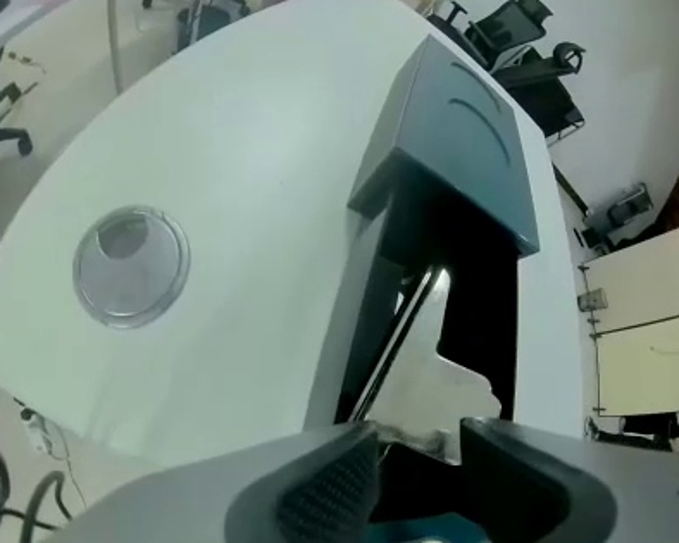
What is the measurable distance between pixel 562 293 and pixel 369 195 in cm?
37.4

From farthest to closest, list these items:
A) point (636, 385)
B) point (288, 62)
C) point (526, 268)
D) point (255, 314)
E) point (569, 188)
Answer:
point (569, 188)
point (636, 385)
point (526, 268)
point (288, 62)
point (255, 314)

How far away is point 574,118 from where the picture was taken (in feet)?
6.214

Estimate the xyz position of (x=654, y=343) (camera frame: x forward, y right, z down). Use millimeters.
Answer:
(1434, 3271, 747)

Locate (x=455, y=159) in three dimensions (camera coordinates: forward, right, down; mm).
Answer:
(152, 71, -75)

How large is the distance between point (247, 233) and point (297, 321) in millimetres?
56

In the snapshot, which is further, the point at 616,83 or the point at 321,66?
the point at 616,83

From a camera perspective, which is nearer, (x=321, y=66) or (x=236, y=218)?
(x=236, y=218)

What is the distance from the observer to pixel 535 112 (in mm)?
2145

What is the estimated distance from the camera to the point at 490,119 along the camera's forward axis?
0.662 ft

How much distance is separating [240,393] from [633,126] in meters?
4.835

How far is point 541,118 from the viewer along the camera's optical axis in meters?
2.142

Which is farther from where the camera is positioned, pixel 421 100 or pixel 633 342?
pixel 633 342

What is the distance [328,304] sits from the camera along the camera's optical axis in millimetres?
152

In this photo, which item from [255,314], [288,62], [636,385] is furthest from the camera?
[636,385]

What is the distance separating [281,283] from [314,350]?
0.040 m

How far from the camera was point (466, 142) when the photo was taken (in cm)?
16.6

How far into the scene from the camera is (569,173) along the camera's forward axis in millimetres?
3007

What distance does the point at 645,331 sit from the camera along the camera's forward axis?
1572 millimetres

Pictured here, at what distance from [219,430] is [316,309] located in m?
0.078

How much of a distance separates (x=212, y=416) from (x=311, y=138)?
7.28 inches

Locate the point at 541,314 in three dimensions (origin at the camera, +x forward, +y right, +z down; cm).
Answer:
(27.9, 26.8, 5.7)

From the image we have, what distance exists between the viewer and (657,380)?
1266 millimetres
